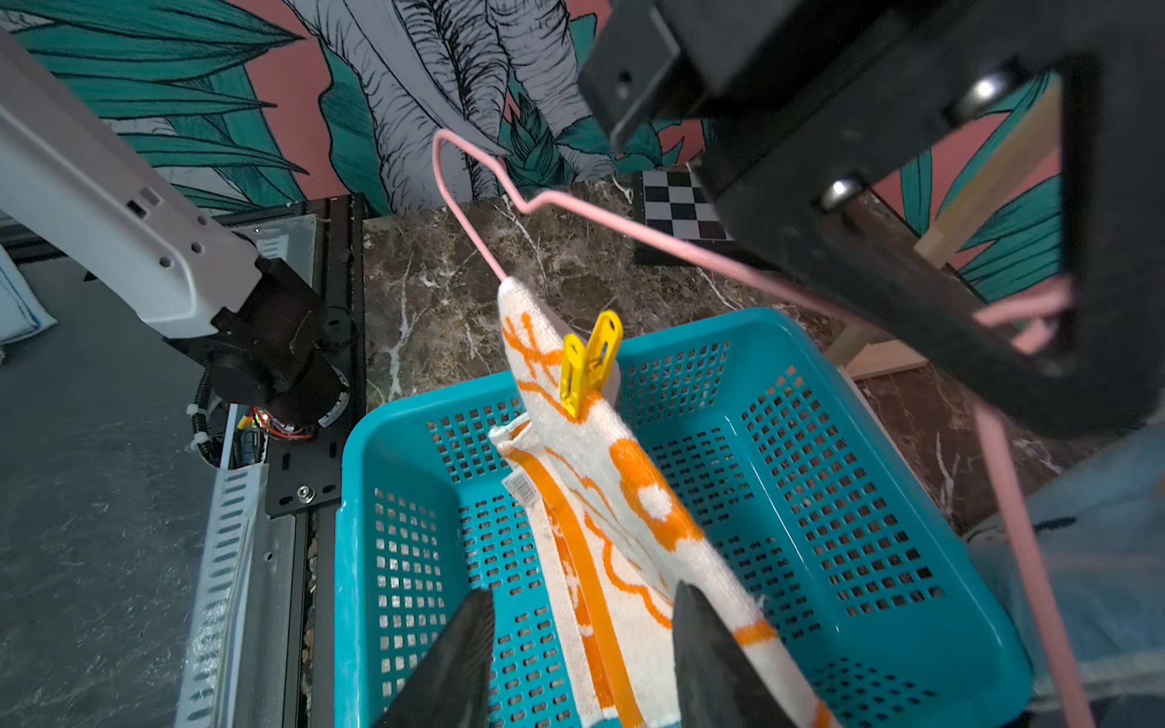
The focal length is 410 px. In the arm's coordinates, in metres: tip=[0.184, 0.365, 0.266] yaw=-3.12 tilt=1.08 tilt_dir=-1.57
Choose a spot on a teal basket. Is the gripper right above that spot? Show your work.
Teal basket: at (766, 443)
Spot straight below the gripper: (565, 659)
Gap right in the image ≈ 0.169 m
Gap up in the image ≈ 0.146 m
Image right, in the arm's axes = (cos(yaw), sin(yaw)) = (cos(-3.12), sin(-3.12)) = (-1.000, -0.022)
Image up, in the arm's axes = (-sin(yaw), cos(yaw)) = (0.022, -1.000)
Move = gap right * image right + gap up * image up = 0.169 * (-1.000, -0.022) + 0.146 * (0.022, -1.000) = (-0.166, -0.150) m
Goal = tip + move = (0.184, 0.365) + (-0.166, -0.150) = (0.018, 0.215) m
Distance to move = sqrt((-0.166)^2 + (-0.150)^2) = 0.224 m
Lined up (within 0.02 m)? 0.224 >= 0.02, so no
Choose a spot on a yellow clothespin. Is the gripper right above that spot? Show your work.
Yellow clothespin: at (588, 365)
Spot straight below the gripper: (565, 659)
Gap right in the image ≈ 0.004 m
Gap up in the image ≈ 0.089 m
Image right, in the arm's axes = (cos(yaw), sin(yaw)) = (cos(-3.12), sin(-3.12)) = (-1.000, -0.022)
Image up, in the arm's axes = (-sin(yaw), cos(yaw)) = (0.022, -1.000)
Move = gap right * image right + gap up * image up = 0.004 * (-1.000, -0.022) + 0.089 * (0.022, -1.000) = (-0.002, -0.089) m
Goal = tip + move = (0.184, 0.365) + (-0.002, -0.089) = (0.182, 0.276) m
Distance to move = sqrt((-0.002)^2 + (-0.089)^2) = 0.089 m
Lined up (within 0.02 m)? 0.089 >= 0.02, so no
